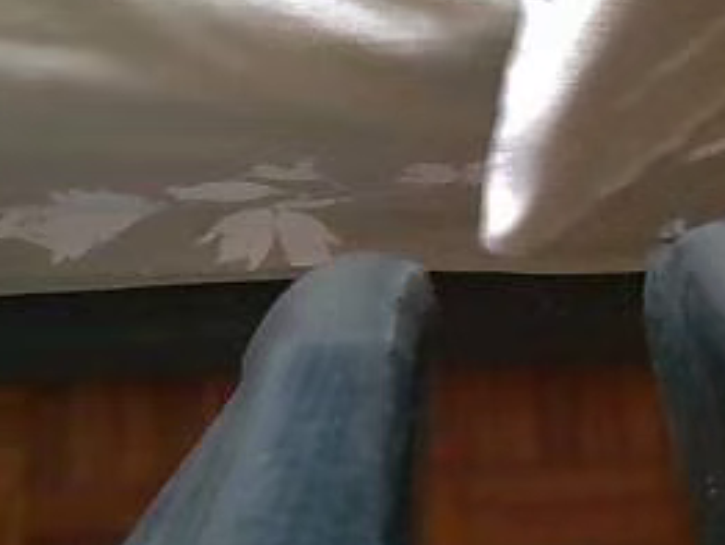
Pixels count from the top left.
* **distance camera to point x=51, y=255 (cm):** 35.2
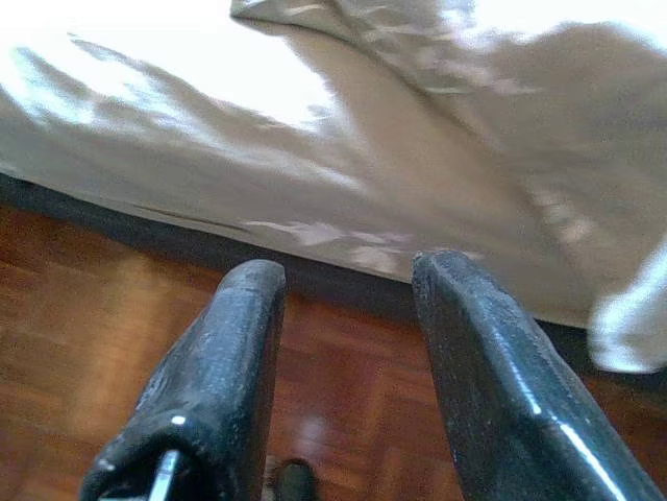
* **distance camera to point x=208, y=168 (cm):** 33.4
